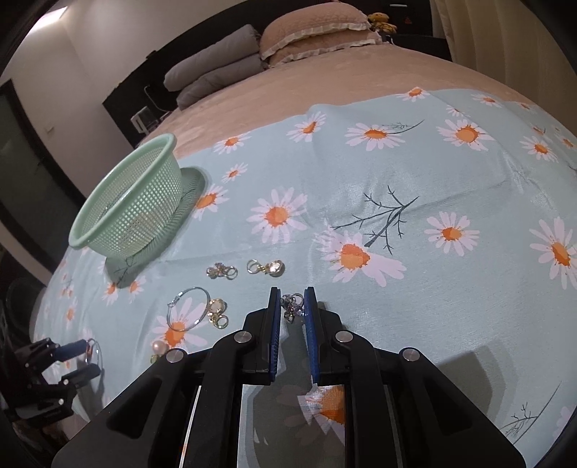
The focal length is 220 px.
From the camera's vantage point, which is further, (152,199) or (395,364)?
(152,199)

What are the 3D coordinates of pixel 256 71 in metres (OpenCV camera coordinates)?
(-0.174, -0.953, 0.981)

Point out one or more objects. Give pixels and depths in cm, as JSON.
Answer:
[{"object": "small crystal earring", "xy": [293, 304], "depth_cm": 13.3}]

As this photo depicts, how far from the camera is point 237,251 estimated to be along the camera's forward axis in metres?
0.184

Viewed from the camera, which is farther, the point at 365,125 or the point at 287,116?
the point at 287,116

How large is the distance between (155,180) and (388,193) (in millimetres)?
229

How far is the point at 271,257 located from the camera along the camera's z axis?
169 millimetres

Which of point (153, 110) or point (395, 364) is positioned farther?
point (153, 110)

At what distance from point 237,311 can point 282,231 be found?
0.073 m

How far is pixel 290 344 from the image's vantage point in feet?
0.385

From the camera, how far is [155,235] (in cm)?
24.1

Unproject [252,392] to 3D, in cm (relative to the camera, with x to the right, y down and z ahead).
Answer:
(-2.0, 8.8, 10.5)

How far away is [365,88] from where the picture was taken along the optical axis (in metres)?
0.309

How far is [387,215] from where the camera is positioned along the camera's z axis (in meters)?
0.152

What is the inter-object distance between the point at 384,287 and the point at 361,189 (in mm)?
85

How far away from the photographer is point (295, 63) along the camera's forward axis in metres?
0.806

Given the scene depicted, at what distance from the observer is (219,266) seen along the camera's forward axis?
18.1 cm

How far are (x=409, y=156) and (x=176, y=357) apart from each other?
0.217 meters
